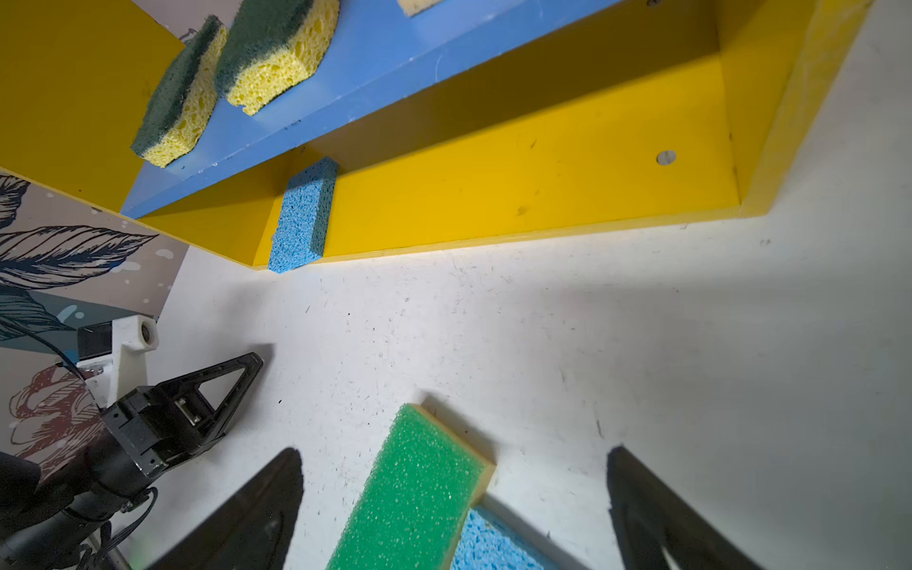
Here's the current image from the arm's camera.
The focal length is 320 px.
Horizontally, the gripper falls on this side of the light blue foam sponge at [299, 238] in the photo: right
Compared with the light blue foam sponge at [299, 238], the bright green foam sponge at [429, 478] is, in distance from the camera, closer.
Vertical direction of the light blue foam sponge at [299, 238] from the bright green foam sponge at [429, 478] in the frame: up
The correct sideways move for the gripper to avoid the bright green foam sponge at [429, 478] is to the right.
